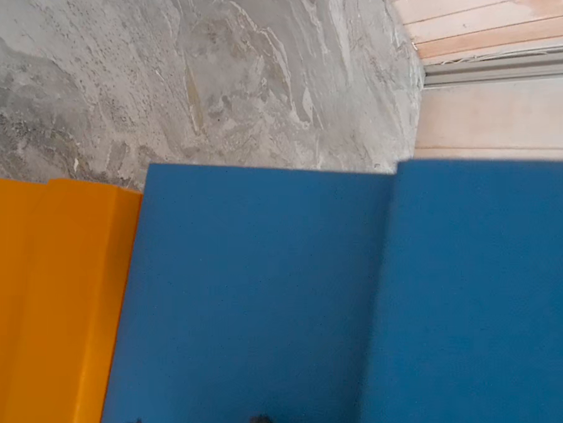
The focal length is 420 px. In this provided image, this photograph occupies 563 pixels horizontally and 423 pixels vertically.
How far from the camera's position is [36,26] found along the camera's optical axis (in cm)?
20.2

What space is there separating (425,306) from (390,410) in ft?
0.057

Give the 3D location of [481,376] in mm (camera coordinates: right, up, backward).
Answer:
(29, -24, -73)

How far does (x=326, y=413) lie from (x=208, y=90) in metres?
0.274

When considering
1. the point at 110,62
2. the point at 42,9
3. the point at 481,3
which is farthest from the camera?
the point at 481,3

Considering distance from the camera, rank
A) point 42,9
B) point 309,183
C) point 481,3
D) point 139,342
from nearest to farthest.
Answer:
point 309,183, point 139,342, point 42,9, point 481,3

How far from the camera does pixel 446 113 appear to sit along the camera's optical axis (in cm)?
89.2

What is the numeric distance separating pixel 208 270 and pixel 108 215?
0.037 metres

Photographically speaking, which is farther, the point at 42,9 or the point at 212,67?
the point at 212,67

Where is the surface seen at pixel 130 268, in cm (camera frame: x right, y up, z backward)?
(-4.7, -1.7, -12.5)

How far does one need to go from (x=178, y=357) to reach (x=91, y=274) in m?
0.037

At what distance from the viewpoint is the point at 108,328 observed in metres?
0.123

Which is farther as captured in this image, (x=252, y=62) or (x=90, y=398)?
(x=252, y=62)

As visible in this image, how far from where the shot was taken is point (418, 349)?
7.7 centimetres

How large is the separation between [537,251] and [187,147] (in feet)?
0.872

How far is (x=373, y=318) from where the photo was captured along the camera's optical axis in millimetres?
82

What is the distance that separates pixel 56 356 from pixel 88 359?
0.59 inches

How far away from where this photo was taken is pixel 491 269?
0.243 ft

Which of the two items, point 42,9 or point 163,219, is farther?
point 42,9

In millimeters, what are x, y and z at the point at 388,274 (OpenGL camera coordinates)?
(18, -10, -80)

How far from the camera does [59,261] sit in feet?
0.424

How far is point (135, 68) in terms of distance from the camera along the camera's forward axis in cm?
26.1

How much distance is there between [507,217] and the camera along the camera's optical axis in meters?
0.074
